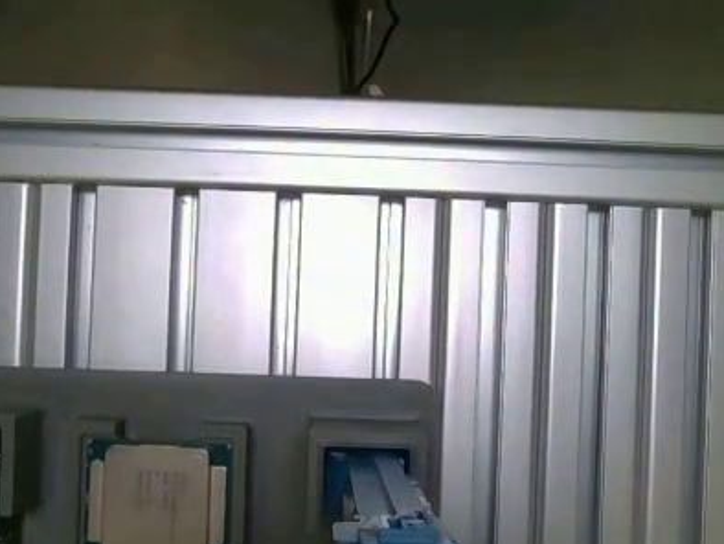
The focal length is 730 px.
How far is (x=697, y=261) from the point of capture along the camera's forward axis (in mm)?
287

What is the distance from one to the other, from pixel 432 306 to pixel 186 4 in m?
1.01

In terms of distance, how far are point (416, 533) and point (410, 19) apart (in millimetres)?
1096

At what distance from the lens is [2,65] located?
3.685 feet

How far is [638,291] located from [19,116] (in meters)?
0.25

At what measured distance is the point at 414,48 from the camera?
112.4 centimetres

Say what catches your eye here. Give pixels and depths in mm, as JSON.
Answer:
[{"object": "fixture plate", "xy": [293, 403], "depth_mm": 265}, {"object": "small square silver chip", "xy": [157, 506], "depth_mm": 246}]

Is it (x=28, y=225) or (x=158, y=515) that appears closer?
(x=158, y=515)

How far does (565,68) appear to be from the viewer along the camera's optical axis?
44.47 inches

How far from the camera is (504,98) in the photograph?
1119mm

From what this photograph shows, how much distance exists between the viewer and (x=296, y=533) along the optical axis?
0.850 ft

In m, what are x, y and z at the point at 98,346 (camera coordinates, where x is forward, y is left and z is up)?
(0.273, 0.101, -0.029)

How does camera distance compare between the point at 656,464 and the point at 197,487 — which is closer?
the point at 197,487

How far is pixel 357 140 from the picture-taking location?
11.27 inches

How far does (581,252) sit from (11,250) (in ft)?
0.72

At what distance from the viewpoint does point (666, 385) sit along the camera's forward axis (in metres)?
0.28

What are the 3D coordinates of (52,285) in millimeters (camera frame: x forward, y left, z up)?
(275, 119, -5)
